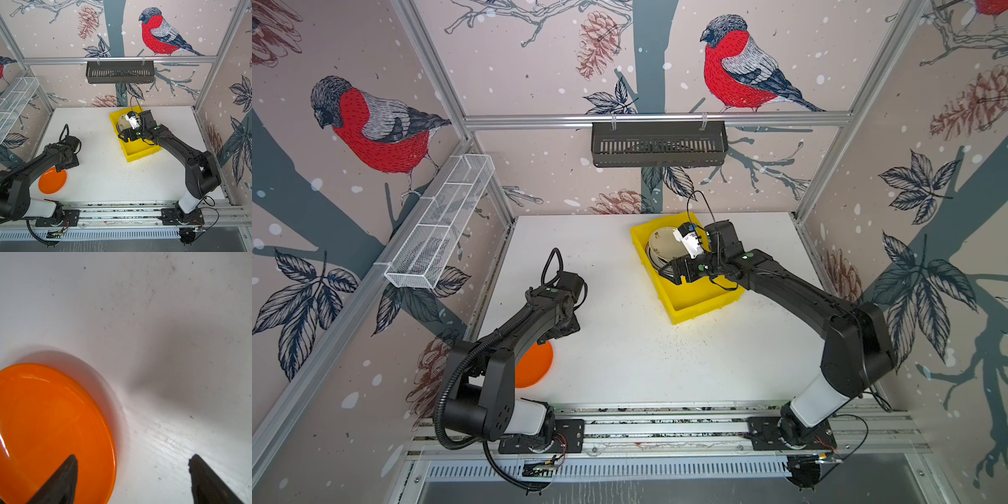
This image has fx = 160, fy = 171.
depth to the orange plate @ <34, 430>: 16 cm.
the orange plate @ <34, 430>–the spot at pixel <248, 406> distance: 19 cm.
d_depth(the spot at pixel <143, 445>, the spot at pixel <222, 367>): 3 cm.
distance from camera to the spot at pixel <122, 340>: 13 cm.
true distance the spot at pixel <122, 340> to the spot at pixel <37, 424>: 12 cm.
farthest of the spot at pixel <149, 364> and the spot at pixel <37, 424>: The spot at pixel <37, 424>.
the spot at pixel <200, 425> camera range: 13 cm.
